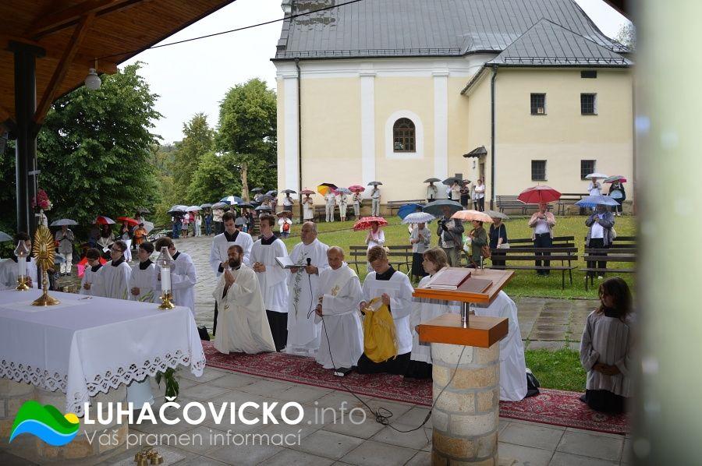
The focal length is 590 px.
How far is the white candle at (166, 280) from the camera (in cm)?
537.1
